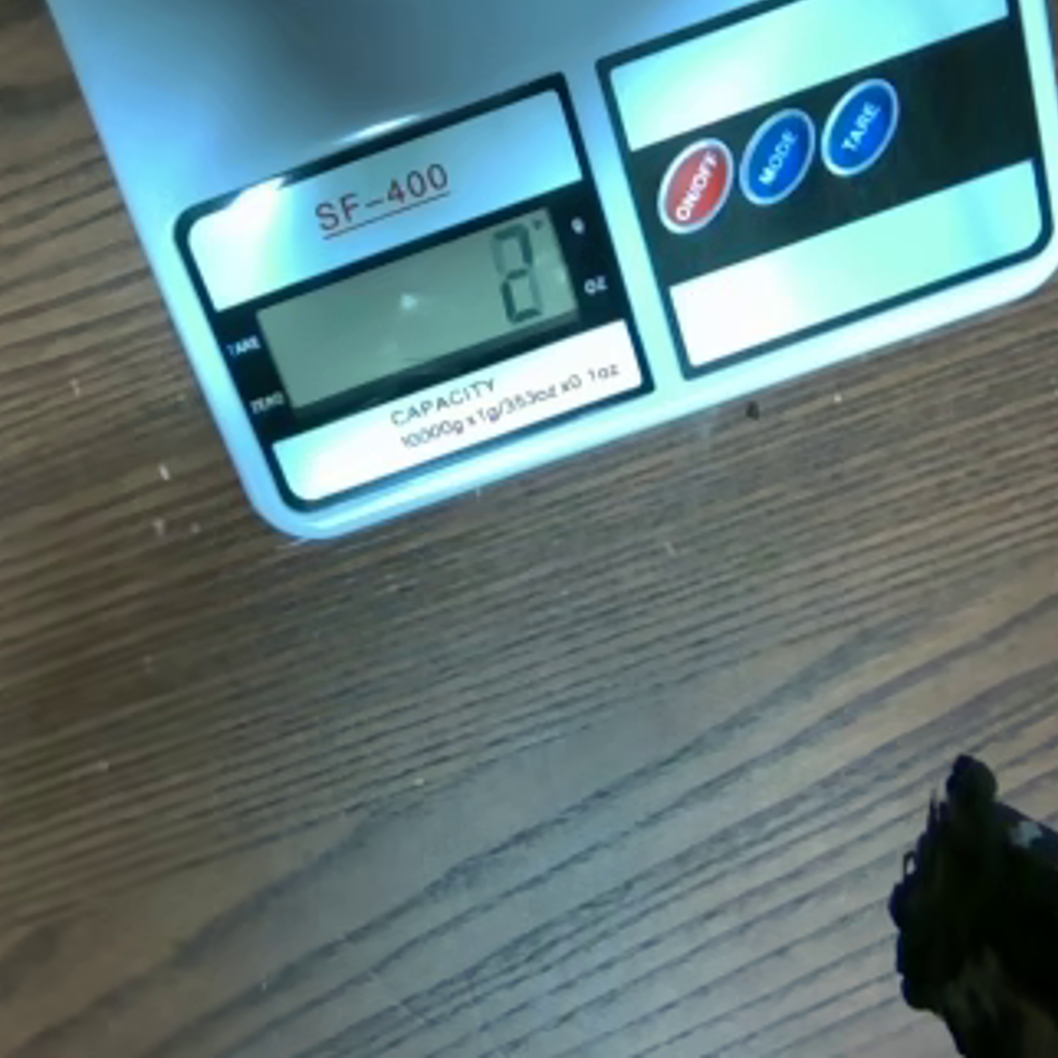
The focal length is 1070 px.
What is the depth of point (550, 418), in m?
0.188
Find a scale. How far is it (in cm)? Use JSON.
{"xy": [550, 188], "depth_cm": 17.7}
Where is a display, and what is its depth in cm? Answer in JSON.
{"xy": [471, 297], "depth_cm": 18.1}
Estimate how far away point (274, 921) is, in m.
0.222
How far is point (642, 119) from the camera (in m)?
0.174
